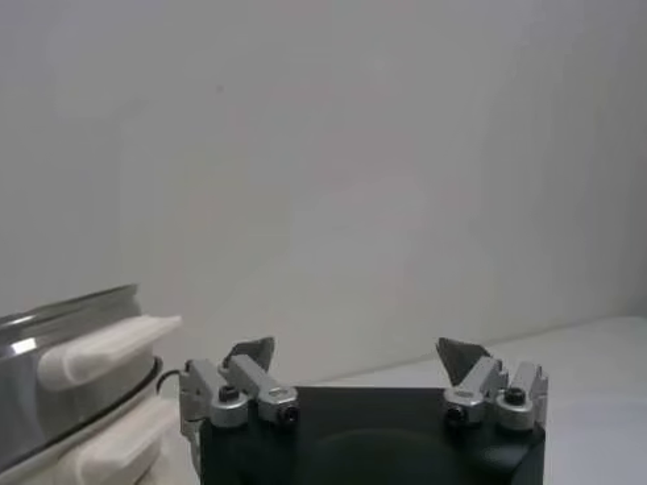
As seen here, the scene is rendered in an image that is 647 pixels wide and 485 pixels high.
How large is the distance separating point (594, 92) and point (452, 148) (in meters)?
0.198

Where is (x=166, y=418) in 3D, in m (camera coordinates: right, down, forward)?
(-0.104, 0.116, 0.290)

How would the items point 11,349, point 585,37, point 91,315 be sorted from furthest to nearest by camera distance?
point 585,37 → point 91,315 → point 11,349

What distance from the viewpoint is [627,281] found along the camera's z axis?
57.9 centimetres

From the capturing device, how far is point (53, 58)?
0.666 meters

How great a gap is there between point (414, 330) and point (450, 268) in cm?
10.0

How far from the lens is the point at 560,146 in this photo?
1.883 feet

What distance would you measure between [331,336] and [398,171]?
252mm

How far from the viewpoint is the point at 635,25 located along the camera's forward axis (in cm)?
55.5

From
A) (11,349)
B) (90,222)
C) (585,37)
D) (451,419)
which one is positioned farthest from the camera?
(90,222)

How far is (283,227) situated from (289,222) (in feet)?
0.036

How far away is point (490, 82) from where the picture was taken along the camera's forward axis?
0.578 m

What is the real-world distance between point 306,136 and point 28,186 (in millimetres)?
444

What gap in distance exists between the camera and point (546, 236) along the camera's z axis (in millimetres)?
584

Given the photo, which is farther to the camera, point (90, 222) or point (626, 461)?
point (90, 222)

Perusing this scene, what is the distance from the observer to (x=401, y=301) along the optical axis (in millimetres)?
611

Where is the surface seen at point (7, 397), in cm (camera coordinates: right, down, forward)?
(-16.6, 8.1, 23.1)

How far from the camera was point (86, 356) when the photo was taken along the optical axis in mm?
244

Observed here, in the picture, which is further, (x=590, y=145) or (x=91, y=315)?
(x=590, y=145)

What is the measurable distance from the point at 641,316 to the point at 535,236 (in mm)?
183

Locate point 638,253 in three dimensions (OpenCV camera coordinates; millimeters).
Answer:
(428, 15, 576)

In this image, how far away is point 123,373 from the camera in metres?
0.301
